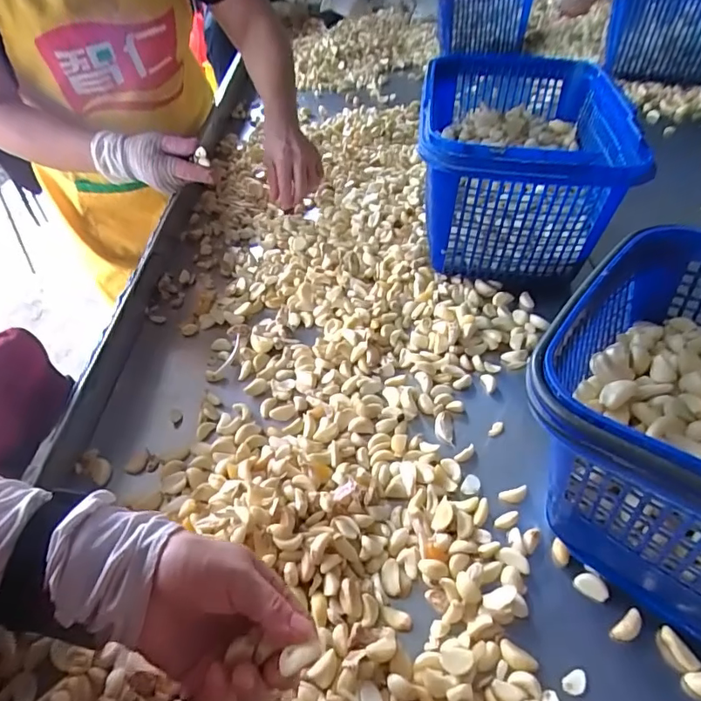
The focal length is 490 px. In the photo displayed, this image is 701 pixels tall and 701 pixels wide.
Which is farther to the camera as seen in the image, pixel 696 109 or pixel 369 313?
pixel 696 109

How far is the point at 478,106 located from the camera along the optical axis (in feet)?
2.402

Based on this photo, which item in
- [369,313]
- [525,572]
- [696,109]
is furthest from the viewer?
[696,109]

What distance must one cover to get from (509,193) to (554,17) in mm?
1066

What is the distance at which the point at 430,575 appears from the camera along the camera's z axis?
374 mm

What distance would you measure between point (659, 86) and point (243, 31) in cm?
77.3

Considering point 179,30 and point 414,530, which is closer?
point 414,530

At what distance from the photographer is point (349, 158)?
85.1cm

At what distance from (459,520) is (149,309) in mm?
467

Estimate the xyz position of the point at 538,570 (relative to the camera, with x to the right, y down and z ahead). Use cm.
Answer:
(14.6, 17.1, 37.7)

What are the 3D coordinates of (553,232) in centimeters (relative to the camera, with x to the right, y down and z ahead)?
(21.6, -12.6, 51.8)

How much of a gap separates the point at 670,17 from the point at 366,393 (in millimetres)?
849

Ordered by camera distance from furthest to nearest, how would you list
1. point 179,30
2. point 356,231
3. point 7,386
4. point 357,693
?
point 179,30, point 356,231, point 7,386, point 357,693

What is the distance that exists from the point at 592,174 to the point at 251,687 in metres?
0.491

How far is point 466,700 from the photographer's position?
0.315m

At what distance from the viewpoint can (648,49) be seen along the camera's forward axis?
0.861m

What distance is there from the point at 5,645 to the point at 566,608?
0.414 metres

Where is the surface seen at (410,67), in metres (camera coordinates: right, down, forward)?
(0.138, -0.655, 1.124)

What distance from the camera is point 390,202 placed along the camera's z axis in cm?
71.6

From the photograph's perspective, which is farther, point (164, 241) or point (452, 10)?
point (452, 10)

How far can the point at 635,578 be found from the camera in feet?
1.126

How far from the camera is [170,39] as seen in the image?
2.492 ft

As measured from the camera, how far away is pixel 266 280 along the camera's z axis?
648mm
